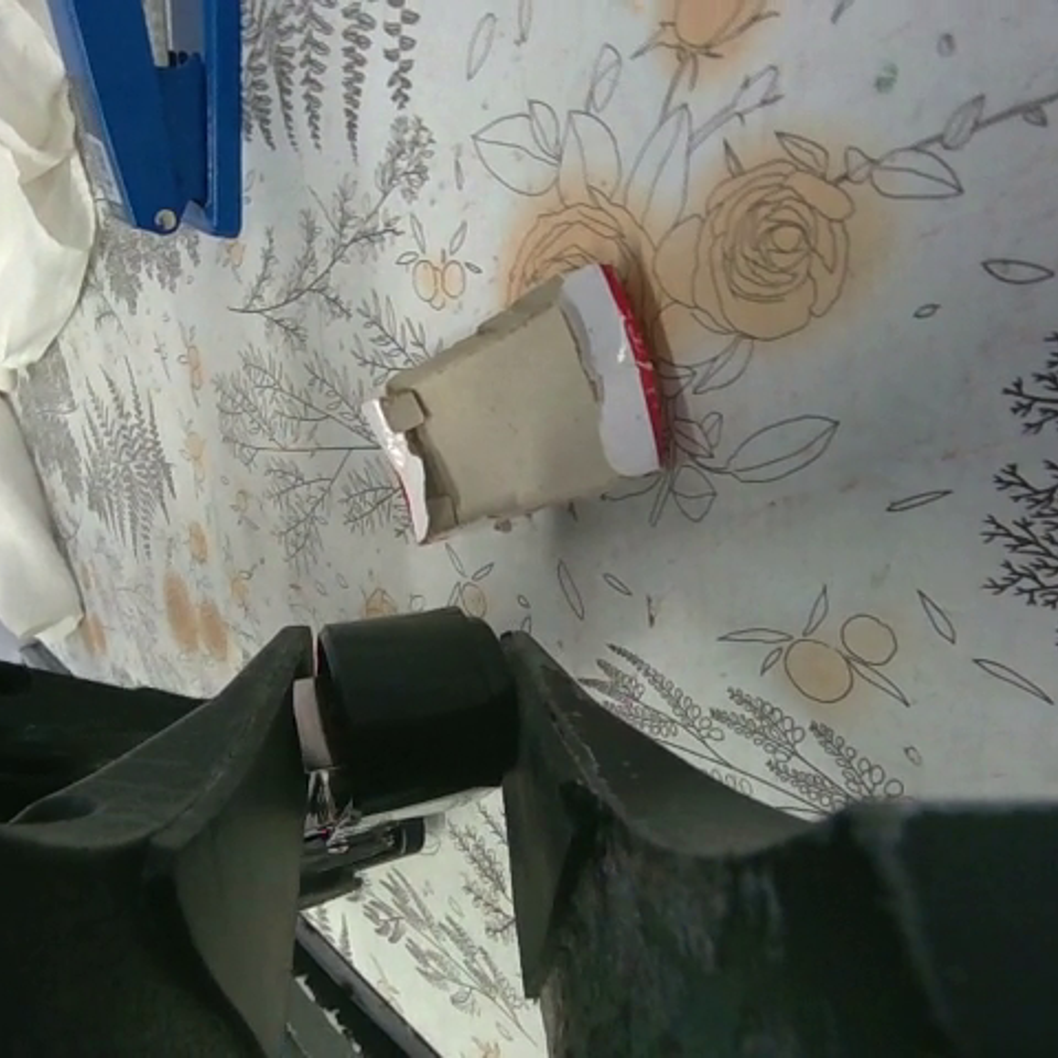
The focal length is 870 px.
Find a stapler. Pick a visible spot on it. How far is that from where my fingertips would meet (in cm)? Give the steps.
Where the fingertips would meet: at (409, 647), depth ≈ 14.9 cm
Stapler: at (153, 93), depth ≈ 24.2 cm
Forward = object depth − fingertip depth = 24.2 − 14.9 = 9.3 cm
Right of the fingertips ≈ -7.3 cm
Down from the fingertips ≈ -14.4 cm
Straight-line distance = √(forward² + right² + down²) = √(9.3² + (-7.3)² + (-14.4)²) = 18.6 cm
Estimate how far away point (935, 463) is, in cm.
11.7
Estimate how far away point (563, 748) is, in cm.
9.0
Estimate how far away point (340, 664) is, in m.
0.132
